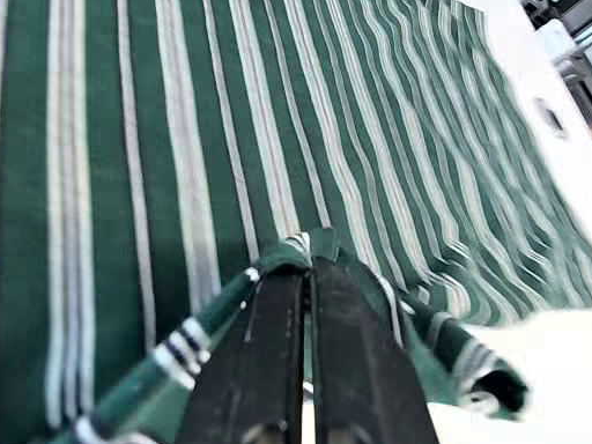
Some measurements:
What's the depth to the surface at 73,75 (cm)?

Around 12.7 centimetres.

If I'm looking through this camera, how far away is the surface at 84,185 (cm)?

The depth is 11.5 centimetres.

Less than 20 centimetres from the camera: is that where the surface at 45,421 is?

yes

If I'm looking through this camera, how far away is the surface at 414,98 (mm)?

The surface at 414,98 sits about 247 millimetres away.

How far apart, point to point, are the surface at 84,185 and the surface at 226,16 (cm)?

I get 11.3 centimetres.

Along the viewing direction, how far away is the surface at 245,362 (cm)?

It's 6.2 centimetres away.

